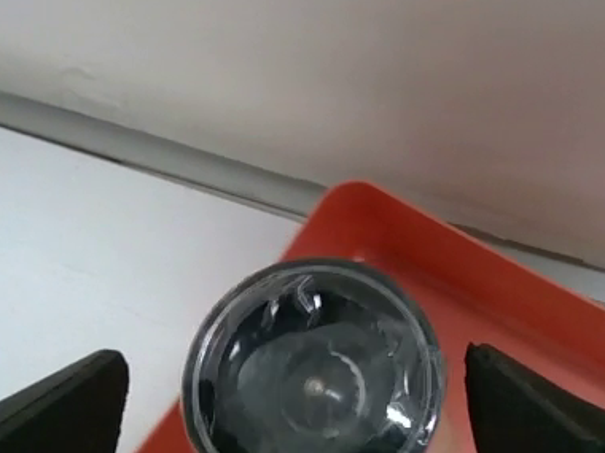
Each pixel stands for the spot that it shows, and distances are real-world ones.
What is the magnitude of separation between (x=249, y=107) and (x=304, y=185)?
0.055m

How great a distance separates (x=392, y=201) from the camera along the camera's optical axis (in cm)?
24.1

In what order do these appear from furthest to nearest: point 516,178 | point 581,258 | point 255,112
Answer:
point 255,112, point 581,258, point 516,178

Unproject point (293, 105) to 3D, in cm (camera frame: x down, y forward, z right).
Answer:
(-5.2, 27.9, -0.4)

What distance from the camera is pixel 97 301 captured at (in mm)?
321

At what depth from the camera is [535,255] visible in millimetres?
286

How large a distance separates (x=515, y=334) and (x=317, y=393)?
0.481ft

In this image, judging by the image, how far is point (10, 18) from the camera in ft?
1.080

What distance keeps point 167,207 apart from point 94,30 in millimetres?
92

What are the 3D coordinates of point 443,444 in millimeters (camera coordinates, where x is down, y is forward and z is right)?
(87, 244, 56)

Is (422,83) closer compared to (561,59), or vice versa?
(561,59)

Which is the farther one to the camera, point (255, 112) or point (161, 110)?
point (161, 110)

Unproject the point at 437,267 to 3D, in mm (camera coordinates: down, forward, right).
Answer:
(18, 265, 57)

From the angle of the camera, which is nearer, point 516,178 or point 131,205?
point 516,178

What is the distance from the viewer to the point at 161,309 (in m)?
0.310

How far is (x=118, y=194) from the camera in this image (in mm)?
350

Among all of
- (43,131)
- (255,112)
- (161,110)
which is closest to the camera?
(255,112)

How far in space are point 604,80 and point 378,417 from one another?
0.125 meters

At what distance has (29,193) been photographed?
1.201 ft

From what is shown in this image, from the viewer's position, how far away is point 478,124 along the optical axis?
0.234 meters

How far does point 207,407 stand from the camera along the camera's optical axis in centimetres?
14.3

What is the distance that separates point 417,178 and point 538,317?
8.2 cm

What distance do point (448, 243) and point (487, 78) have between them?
6.3 centimetres
